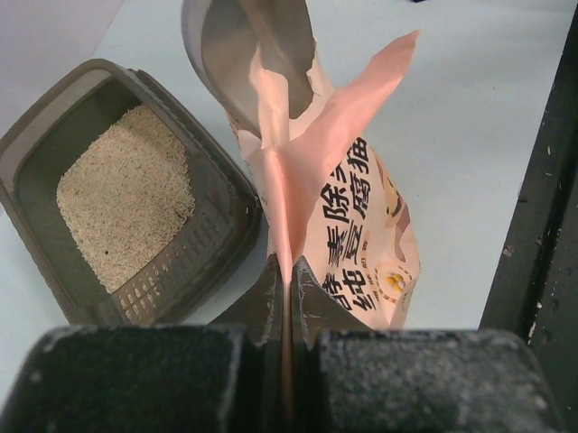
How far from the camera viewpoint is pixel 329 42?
0.492 metres

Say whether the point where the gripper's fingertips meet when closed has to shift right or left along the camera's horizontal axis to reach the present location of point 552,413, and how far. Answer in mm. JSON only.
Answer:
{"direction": "right", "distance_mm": 25}

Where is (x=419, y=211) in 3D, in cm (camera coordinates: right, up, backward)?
(14.3, 0.9, -39.4)

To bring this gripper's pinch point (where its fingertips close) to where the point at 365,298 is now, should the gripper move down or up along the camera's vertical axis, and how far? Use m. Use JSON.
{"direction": "down", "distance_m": 0.034}

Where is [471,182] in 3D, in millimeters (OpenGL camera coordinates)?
(199, 41, -388)

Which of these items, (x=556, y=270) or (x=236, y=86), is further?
(x=556, y=270)

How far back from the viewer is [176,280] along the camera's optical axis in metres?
0.367

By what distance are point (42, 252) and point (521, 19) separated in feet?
2.120

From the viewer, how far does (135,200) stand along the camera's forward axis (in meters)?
0.495

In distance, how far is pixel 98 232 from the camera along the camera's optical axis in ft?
1.638

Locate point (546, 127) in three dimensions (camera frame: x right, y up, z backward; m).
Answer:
(0.281, 0.101, -0.385)

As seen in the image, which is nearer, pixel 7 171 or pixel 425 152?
pixel 425 152

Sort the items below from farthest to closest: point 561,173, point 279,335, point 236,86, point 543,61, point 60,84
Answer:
point 60,84, point 543,61, point 561,173, point 236,86, point 279,335

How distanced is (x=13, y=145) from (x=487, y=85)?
60.1 cm

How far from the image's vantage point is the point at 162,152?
0.512m

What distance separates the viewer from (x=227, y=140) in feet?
1.615

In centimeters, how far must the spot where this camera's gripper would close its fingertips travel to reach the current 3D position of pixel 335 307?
5.7

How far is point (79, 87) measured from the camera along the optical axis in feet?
1.532

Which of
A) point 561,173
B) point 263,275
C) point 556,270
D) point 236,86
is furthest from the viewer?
point 561,173

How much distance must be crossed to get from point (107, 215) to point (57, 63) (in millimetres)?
292

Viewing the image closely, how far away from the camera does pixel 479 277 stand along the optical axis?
0.359 m

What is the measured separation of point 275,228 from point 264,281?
0.021 metres

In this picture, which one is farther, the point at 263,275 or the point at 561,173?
the point at 561,173

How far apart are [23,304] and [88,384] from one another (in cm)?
61.6

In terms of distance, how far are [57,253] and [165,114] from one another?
226mm

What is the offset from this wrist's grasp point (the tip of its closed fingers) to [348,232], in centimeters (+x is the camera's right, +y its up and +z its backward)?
(3.8, 0.9, -7.9)

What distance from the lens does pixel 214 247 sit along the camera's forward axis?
0.364 metres
